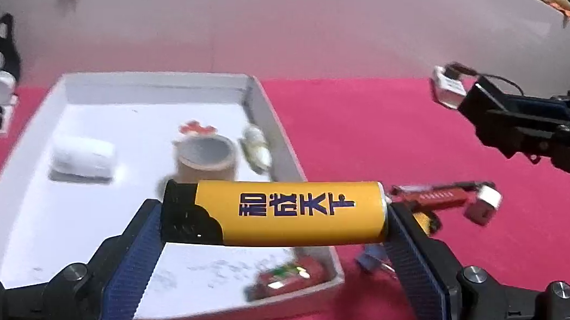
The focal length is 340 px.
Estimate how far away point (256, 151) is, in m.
0.327
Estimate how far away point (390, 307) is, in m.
0.209
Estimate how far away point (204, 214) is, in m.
0.106
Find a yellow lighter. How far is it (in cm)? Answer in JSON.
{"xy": [209, 210], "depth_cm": 10.6}
